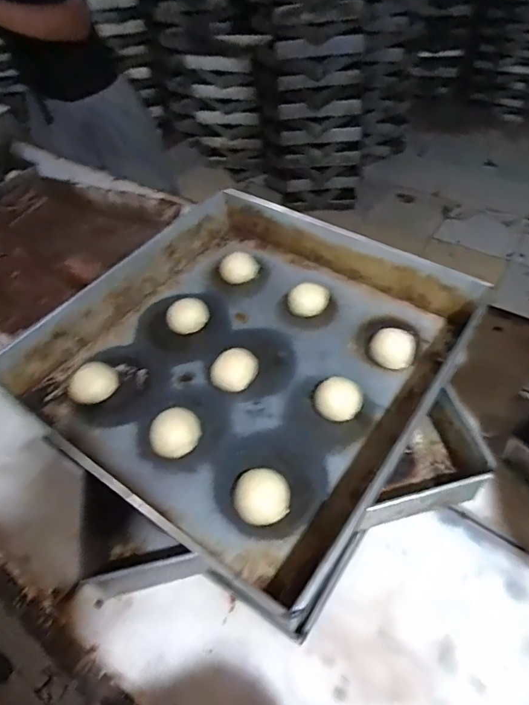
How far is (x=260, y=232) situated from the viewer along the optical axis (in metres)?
0.686

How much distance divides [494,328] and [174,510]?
0.561 meters

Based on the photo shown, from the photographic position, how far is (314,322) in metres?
0.608

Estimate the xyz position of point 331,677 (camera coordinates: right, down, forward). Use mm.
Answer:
(68, 323, 487)

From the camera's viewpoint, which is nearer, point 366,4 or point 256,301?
point 256,301

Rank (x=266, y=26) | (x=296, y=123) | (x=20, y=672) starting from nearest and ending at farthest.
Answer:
1. (x=20, y=672)
2. (x=266, y=26)
3. (x=296, y=123)

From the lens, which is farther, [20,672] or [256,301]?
[20,672]

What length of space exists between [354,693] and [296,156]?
7.356 ft

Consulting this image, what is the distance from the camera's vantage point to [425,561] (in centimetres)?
54.6

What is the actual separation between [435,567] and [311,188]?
84.12 inches

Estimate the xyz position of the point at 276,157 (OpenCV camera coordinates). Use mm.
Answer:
(63, -1021, 2414)

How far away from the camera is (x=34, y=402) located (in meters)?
0.566

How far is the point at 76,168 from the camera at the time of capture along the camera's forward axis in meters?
1.188

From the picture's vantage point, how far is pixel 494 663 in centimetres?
47.7

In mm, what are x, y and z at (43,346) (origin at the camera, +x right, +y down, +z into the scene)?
(-255, -8, 551)

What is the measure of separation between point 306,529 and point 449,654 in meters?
0.212

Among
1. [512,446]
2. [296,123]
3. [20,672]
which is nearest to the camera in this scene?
[512,446]

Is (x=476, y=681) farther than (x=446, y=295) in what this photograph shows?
No

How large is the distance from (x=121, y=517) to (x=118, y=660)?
0.468 ft

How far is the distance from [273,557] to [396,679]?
0.194m

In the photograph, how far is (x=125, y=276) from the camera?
0.608 metres

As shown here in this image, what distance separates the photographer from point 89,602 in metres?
0.548

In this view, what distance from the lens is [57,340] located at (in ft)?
1.844
